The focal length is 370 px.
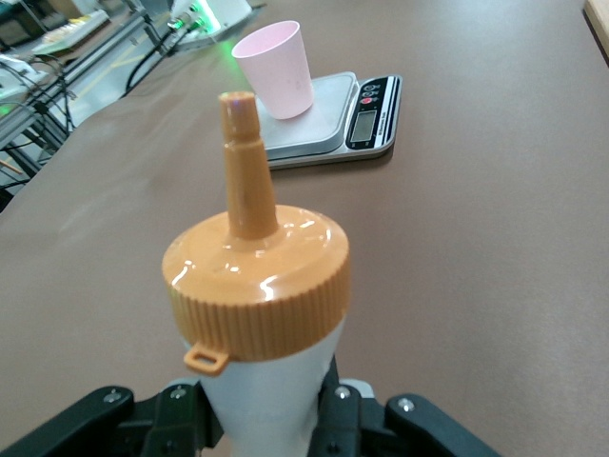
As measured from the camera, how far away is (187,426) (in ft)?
0.311

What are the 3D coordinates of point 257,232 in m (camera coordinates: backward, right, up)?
(-0.088, -0.012, -0.001)

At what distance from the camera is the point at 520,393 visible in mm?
208

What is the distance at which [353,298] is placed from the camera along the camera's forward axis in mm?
286

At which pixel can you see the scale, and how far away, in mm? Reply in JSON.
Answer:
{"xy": [347, 124], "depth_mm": 407}

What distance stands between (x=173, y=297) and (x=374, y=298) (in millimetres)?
216

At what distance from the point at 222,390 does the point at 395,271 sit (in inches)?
8.46

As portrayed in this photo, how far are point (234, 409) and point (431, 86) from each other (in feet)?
1.451

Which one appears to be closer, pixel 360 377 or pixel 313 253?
pixel 313 253

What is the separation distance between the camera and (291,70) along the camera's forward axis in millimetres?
381

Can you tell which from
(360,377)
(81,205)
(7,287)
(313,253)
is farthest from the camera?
(81,205)

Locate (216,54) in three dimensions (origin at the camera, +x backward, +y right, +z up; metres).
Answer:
(-0.812, -0.200, 0.389)

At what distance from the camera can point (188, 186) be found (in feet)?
1.572

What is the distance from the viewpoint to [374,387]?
9.32 inches

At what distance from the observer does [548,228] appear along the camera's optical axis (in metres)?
0.269

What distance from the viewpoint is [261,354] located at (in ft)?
0.265

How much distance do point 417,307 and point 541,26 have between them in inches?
16.40

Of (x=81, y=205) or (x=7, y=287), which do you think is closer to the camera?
(x=7, y=287)
